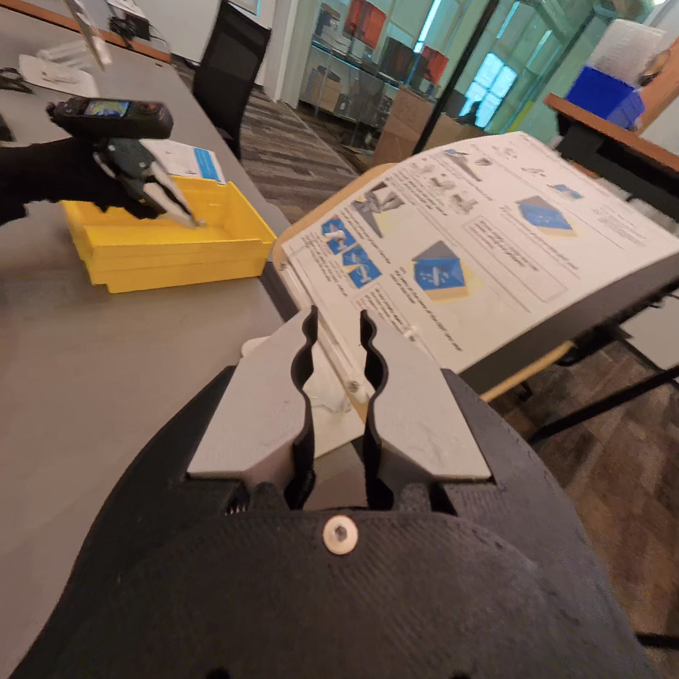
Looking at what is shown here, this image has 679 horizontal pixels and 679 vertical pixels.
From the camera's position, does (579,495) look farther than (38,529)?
Yes

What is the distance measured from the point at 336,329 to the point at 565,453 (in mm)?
2056

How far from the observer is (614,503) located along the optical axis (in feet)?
5.229

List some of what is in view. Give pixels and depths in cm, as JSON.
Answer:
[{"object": "printed instruction sheet", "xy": [477, 238], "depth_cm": 32.7}, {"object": "black chair", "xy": [231, 66], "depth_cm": 132.4}]

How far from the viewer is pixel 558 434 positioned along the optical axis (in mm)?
1801

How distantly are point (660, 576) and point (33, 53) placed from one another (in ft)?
10.923

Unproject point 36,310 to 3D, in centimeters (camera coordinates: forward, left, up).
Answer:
(40.0, 42.5, 4.0)

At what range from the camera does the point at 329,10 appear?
12.693 feet

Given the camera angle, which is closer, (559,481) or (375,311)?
(375,311)

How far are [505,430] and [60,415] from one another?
1.503ft

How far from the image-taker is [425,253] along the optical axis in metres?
0.341

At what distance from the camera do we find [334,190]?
117.97 inches

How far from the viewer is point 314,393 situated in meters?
0.474

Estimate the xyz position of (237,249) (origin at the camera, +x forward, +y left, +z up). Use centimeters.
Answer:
(51.9, 18.7, 16.4)

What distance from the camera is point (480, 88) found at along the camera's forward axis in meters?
4.534

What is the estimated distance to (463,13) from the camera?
174.11 inches

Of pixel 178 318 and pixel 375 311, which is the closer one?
pixel 375 311

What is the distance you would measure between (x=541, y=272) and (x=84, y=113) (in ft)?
1.778
